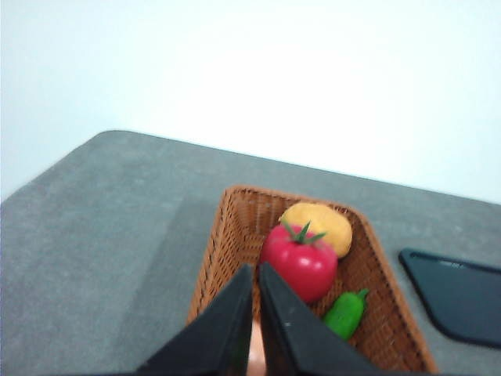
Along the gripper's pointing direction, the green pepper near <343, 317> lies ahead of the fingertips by 16.5 centimetres.
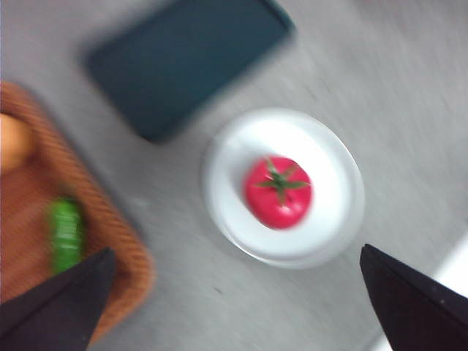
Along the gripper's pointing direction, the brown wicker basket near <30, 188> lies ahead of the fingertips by 25.8 centimetres.
